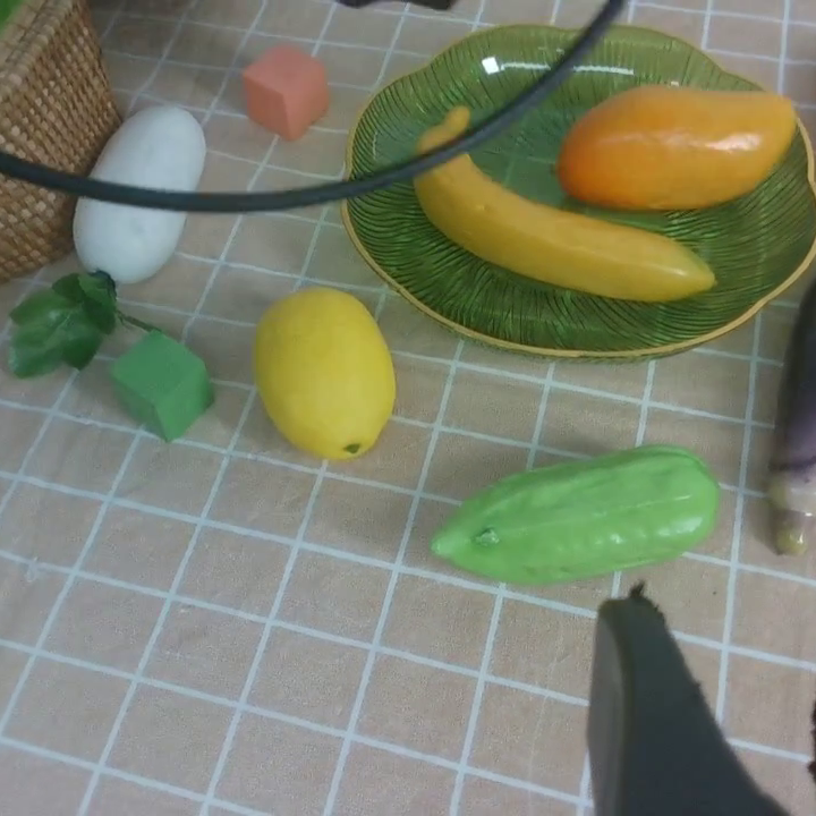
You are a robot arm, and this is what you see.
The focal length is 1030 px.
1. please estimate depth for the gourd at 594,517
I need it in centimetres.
Depth: 43.3 cm.
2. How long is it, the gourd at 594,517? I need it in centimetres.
It comes to about 12.6 cm.
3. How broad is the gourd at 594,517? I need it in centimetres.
roughly 5.1 cm
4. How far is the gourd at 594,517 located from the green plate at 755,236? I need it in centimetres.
Around 21.2 cm, point to point.
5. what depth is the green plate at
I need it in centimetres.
I'd say 54.6 cm.
